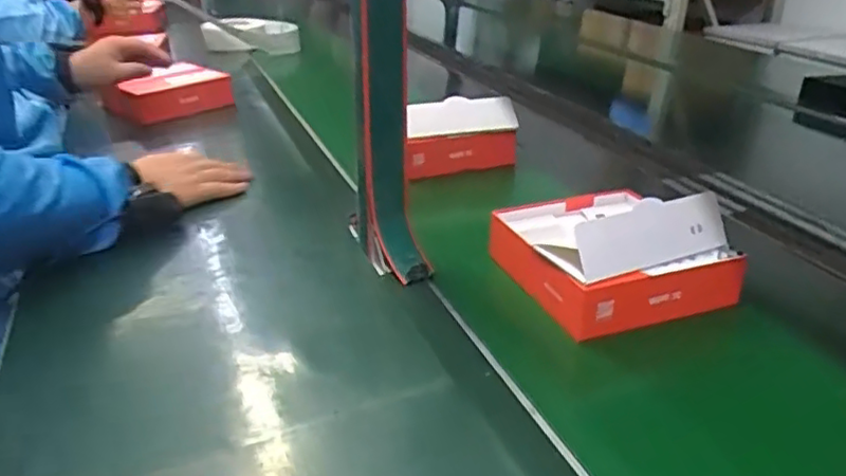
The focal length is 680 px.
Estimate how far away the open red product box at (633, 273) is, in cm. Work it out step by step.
Edges: (496, 264), (724, 224)
Physical span ≈ 23.6 cm
Apparent span = sqrt((724 - 496)^2 + (264 - 224)^2) = 231 px
Depth = focal length * physical span / apparent span = 680 * 23.6 / 231 = 69.5 cm
